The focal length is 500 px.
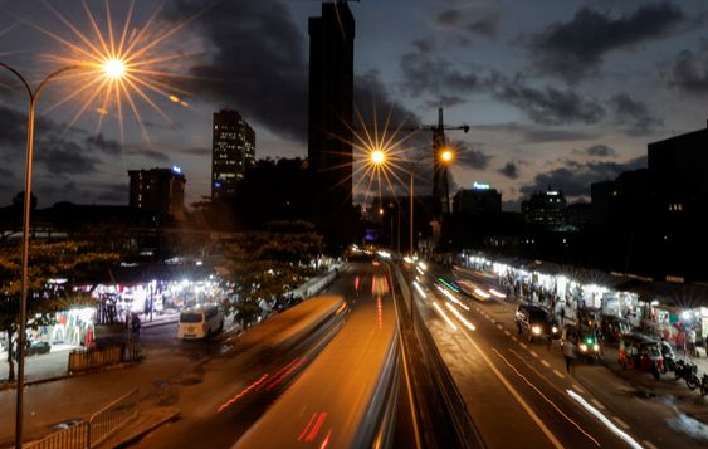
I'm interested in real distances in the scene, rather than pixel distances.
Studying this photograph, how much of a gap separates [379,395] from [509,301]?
98.0 ft

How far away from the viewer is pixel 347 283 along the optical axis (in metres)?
61.6

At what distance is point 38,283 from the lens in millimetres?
17968

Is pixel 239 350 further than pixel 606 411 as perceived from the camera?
Yes

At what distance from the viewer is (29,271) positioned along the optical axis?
18.1 metres

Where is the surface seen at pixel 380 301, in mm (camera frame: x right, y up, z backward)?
(2368, -6724, -43552)

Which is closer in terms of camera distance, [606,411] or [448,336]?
[606,411]

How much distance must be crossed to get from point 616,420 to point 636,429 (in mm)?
750

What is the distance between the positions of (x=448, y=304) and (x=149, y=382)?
26.5 metres

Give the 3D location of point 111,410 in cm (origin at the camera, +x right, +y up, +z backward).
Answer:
(-732, -569, -1587)

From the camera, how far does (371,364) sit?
65.3 feet

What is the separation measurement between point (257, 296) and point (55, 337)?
10592mm

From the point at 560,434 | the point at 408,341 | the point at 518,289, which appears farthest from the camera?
the point at 518,289

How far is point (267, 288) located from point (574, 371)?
746 inches

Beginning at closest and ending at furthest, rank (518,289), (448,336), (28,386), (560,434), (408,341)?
(560,434) < (28,386) < (408,341) < (448,336) < (518,289)

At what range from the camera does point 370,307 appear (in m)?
39.1

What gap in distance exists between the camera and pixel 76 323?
25660mm

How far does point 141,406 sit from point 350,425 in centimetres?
761

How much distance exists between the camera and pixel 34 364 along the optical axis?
2212 cm

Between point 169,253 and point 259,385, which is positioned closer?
point 259,385

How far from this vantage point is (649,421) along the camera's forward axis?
1469 centimetres

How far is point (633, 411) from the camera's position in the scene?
51.2 ft

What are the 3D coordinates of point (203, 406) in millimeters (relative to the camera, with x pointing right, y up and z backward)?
(-4981, -6108, -17159)
